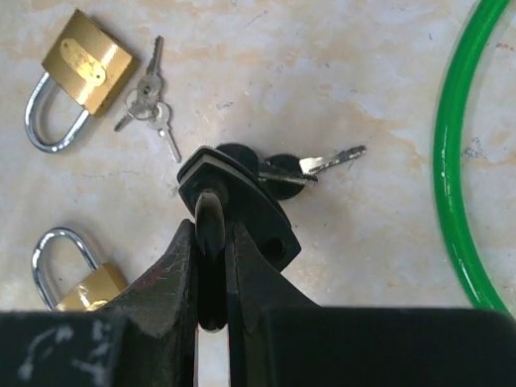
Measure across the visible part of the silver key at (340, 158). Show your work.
True size: about 3.6 cm
Edges: (301, 168), (365, 153)
Size in the image = sqrt((365 - 301)^2 + (168 - 153)^2) = 66 px
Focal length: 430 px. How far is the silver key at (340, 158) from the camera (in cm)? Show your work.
Depth = focal length * true size / size in the image = 430 * 3.6 / 66 = 23.5 cm
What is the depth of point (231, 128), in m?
0.268
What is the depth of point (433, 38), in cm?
22.7
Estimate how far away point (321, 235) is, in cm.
24.1
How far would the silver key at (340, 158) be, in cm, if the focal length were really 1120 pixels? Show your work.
Depth = focal length * true size / size in the image = 1120 * 3.6 / 66 = 61.1 cm
